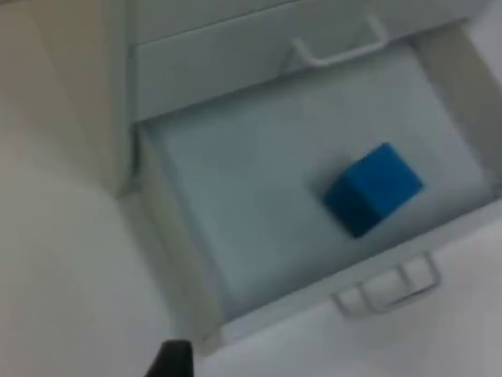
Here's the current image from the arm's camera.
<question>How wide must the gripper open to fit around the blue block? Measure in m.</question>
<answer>Around 0.049m</answer>
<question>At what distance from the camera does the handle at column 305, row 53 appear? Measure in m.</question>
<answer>Around 0.425m</answer>
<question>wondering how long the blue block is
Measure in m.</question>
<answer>Around 0.072m</answer>
